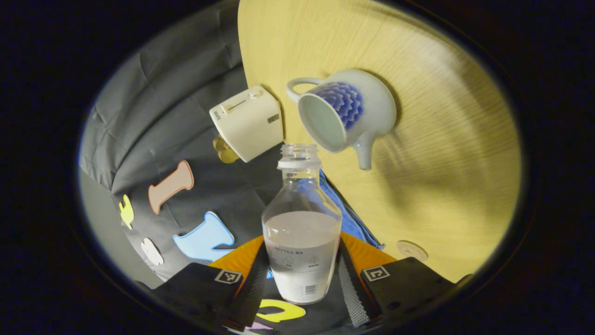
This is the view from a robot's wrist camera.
depth order point (203, 117) vs the open teapot at pixel (344, 111) - farther = point (203, 117)
depth order point (248, 64) vs point (331, 271) - farther = point (248, 64)
depth order point (398, 123) vs point (228, 257) - farther = point (398, 123)
point (326, 208) camera distance (cm) = 10.2
distance camera to point (259, 260) (cm) = 9.0
